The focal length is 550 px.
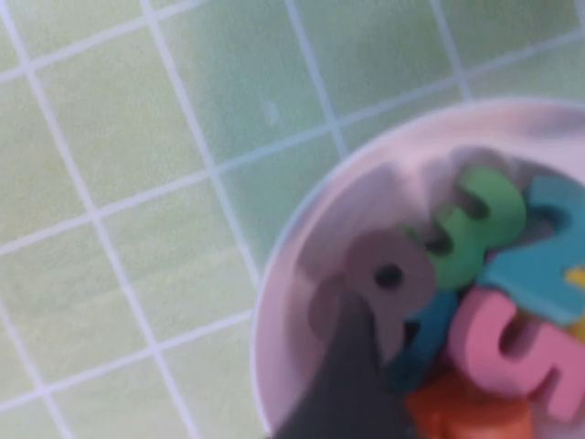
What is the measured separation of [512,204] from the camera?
166 mm

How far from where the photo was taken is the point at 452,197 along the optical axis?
0.578ft

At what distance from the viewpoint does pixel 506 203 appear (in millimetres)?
166

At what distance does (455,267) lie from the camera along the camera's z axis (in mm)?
166

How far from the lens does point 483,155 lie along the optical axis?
17.4cm

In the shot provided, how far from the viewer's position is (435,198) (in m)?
0.18

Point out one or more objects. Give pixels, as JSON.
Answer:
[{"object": "teal numeral", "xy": [545, 262]}]
